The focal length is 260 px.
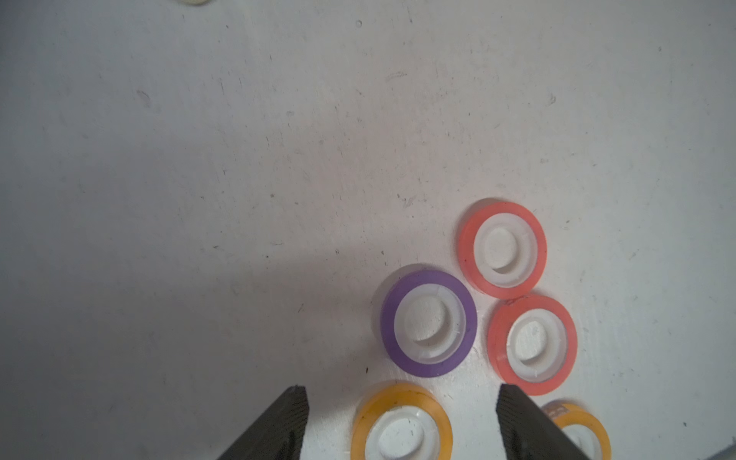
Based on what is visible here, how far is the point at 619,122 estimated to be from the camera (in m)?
0.174

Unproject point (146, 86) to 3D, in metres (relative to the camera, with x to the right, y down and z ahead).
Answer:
(-0.113, -0.069, 0.123)

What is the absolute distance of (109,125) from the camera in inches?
4.71

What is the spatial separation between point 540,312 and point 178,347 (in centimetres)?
19.7

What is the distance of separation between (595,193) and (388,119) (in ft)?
0.466

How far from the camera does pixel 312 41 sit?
0.138m

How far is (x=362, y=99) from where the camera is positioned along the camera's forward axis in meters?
0.143

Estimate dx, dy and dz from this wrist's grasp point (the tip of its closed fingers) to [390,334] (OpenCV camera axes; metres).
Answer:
(0.004, -0.004, 0.042)

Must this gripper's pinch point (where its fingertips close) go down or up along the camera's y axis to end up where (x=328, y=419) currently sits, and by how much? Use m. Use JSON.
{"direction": "down", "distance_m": 0.037}

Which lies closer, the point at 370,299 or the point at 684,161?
the point at 370,299

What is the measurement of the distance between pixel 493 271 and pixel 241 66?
0.562ft

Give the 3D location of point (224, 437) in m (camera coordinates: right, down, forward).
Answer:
(-0.079, 0.091, 0.127)

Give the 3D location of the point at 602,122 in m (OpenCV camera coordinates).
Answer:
(0.146, -0.075, 0.172)

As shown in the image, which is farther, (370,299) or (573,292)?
(573,292)

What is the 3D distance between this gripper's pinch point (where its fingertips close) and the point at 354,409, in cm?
5.6

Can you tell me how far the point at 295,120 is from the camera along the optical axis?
136mm

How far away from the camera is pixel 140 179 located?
0.122 m

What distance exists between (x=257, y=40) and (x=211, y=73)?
0.028 meters

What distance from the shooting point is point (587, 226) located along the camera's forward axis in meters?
0.166

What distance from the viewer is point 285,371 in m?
0.133

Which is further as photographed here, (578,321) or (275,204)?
(578,321)

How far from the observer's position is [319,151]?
138 millimetres

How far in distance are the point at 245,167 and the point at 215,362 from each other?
92mm

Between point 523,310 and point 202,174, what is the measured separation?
18.6cm

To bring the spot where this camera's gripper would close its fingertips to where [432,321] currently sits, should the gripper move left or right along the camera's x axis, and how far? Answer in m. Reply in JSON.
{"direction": "right", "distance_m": 0.028}
